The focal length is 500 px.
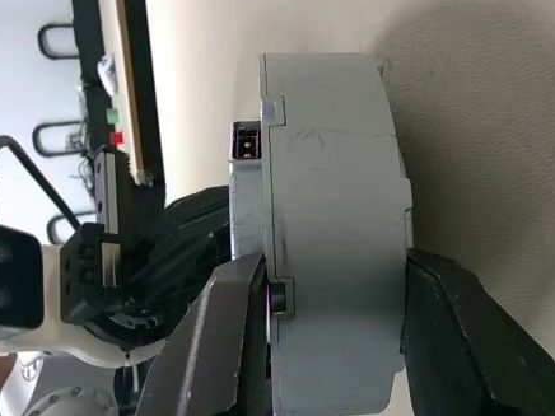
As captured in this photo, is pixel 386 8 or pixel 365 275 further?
pixel 386 8

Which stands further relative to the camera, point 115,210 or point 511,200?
point 115,210

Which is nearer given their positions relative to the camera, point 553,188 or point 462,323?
point 462,323

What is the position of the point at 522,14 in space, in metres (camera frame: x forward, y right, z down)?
(0.098, 0.048, -0.038)

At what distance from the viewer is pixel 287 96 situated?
0.343 feet

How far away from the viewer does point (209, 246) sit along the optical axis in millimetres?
175

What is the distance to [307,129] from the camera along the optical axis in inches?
3.86

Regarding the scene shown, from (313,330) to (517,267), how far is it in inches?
1.91

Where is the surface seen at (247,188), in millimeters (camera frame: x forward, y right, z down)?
(103, -6, -4)

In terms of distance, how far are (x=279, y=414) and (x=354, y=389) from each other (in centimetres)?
1.7

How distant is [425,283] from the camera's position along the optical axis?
0.265ft

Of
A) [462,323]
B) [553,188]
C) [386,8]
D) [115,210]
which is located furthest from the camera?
[115,210]

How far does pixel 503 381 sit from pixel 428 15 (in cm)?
9.4

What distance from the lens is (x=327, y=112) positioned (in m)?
0.100

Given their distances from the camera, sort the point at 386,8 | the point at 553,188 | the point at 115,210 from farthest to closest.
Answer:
the point at 115,210 > the point at 386,8 > the point at 553,188

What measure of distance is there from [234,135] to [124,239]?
102 mm

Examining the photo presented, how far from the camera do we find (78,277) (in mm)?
188

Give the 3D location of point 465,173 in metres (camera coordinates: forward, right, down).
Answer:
(0.118, 0.044, -0.008)

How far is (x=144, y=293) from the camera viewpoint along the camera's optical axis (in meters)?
0.188

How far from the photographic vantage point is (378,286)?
0.090 meters

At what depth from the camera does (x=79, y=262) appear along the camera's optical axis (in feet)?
0.621

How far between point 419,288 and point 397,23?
84 millimetres

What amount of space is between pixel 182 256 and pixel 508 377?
130mm
